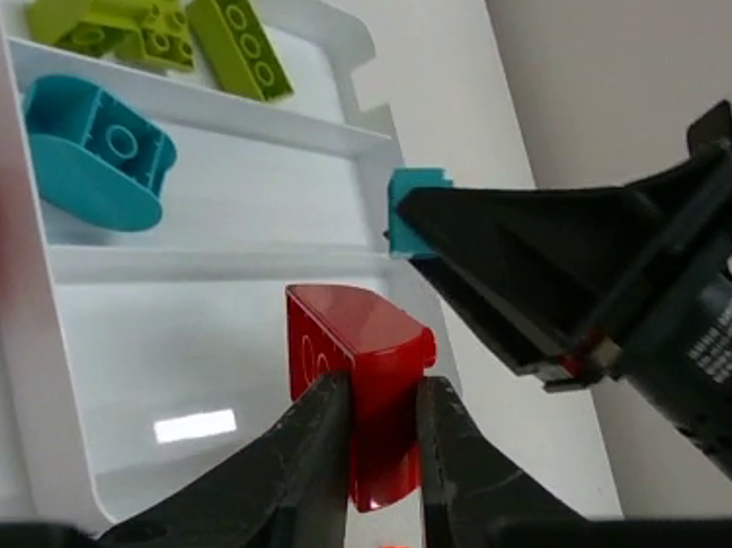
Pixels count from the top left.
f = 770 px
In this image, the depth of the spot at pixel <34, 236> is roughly 27.2 cm.
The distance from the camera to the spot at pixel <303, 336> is 16.8 cm.
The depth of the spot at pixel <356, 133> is 47.1 cm.
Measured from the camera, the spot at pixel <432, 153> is 60.7 cm away.
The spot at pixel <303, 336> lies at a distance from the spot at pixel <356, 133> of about 31.9 cm.
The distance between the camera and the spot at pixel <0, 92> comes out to 28.3 cm.
